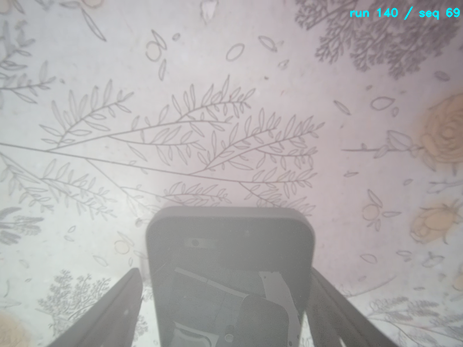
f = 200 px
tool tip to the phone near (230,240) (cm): 2.6
